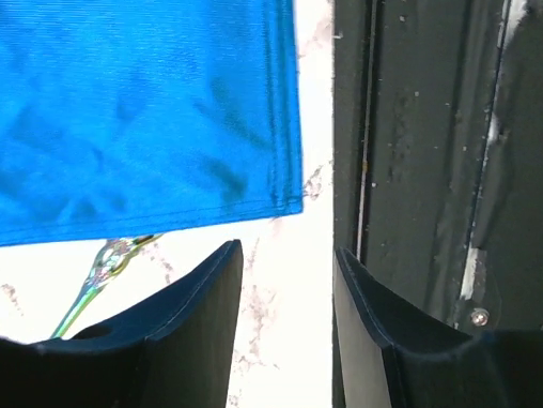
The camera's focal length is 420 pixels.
How far across, left or right, is the cloth near x=126, y=70 from the jaws? Measure in centimetres. Answer: left 7.0cm
What's the camera's distance to the cloth near x=126, y=70? Measure in centimetres. Answer: 18.1cm
